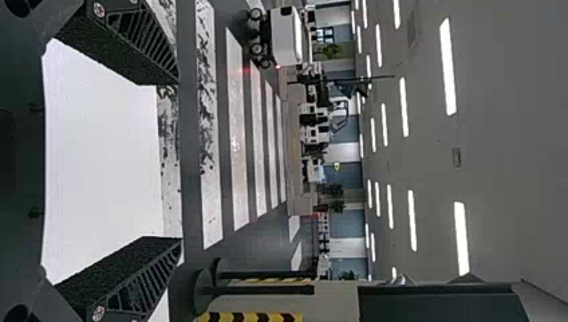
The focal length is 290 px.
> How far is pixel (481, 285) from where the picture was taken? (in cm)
138 centimetres or so.
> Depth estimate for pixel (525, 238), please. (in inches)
Approximately 98 inches.
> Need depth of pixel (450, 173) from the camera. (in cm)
400 centimetres from the camera.
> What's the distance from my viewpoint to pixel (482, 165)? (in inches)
That's 123 inches.
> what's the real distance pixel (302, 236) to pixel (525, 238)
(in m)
6.86 metres
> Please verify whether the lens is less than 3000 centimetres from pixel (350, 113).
Yes
